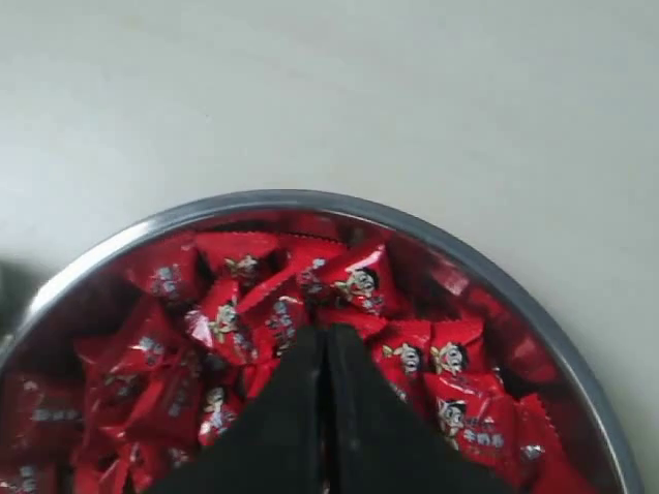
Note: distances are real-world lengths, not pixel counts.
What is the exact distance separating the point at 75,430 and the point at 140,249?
0.069 m

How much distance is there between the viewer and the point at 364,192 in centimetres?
23.0

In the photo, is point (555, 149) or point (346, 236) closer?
point (346, 236)

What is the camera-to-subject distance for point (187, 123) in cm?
23.8

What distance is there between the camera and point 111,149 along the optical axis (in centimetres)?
23.5

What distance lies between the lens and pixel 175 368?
18.0 centimetres

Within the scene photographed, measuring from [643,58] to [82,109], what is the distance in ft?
0.893

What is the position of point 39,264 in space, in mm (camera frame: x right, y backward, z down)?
(-124, -222, 7)

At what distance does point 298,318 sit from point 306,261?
2.2 centimetres

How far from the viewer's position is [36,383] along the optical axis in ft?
0.592

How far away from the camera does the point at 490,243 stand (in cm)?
22.5

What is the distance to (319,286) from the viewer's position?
196 mm

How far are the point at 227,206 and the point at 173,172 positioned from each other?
0.061 m

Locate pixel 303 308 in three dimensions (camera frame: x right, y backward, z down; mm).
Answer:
(-10, -189, 23)

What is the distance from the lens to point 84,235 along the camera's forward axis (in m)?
0.225

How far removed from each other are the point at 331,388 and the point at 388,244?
4.06 inches

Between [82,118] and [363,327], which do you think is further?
[82,118]

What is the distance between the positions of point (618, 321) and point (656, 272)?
29 mm

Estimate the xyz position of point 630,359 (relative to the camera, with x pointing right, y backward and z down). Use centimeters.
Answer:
(12.4, -21.4, 4.6)

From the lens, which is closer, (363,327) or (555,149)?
(363,327)

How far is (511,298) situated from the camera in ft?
0.588
